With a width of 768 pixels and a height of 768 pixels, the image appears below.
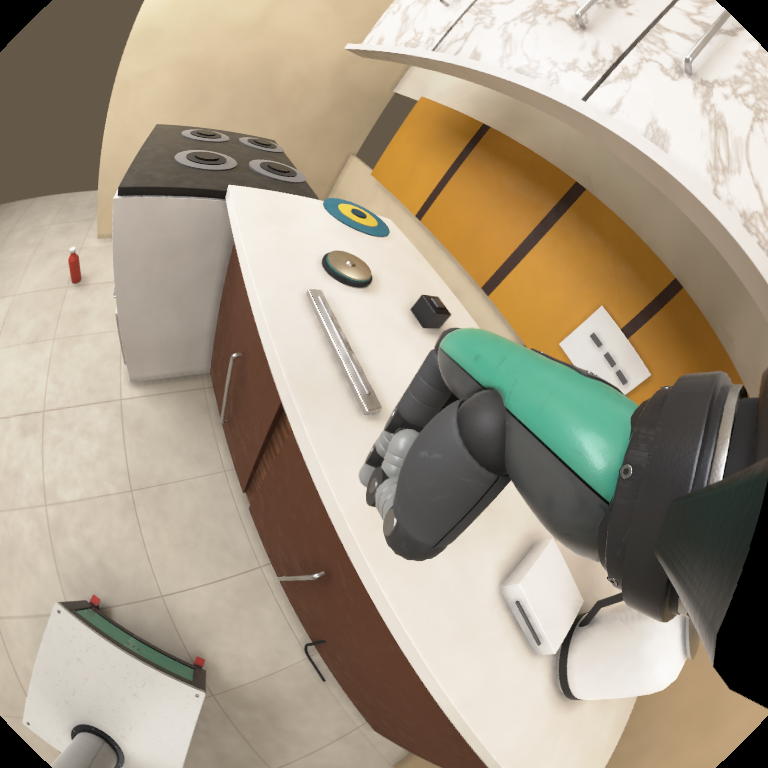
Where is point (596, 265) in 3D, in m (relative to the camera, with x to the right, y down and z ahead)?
(0.709, -0.396, 0.796)

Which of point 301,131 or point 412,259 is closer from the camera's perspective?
point 412,259

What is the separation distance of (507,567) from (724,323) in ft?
3.38

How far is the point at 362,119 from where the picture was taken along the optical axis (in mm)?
1530

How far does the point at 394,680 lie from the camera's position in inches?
16.38

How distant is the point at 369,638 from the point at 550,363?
62.9 cm

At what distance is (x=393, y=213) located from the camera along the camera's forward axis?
60.97 inches

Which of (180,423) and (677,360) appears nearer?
(677,360)

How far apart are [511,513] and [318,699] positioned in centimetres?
106.1

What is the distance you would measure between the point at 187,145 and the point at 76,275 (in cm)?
102.7

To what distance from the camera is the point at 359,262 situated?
0.67 metres

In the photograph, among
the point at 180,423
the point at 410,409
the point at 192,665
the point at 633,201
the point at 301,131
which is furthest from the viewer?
the point at 301,131

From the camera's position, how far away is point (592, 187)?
78.8cm

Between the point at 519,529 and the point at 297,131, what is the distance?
7.411 ft

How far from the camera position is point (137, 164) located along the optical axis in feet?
1.75

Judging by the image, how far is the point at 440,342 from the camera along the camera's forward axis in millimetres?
159

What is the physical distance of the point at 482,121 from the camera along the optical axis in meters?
1.04

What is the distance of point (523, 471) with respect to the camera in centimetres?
7.7

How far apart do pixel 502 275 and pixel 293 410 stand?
100.4 centimetres

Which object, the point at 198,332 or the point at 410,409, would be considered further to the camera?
the point at 198,332

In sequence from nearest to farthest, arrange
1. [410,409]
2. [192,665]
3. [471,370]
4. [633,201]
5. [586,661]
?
[471,370] < [410,409] < [586,661] < [192,665] < [633,201]

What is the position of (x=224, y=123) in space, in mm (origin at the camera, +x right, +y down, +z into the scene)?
(-940, -1534, 1158)

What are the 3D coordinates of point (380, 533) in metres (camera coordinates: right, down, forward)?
(-0.004, 0.183, 0.343)
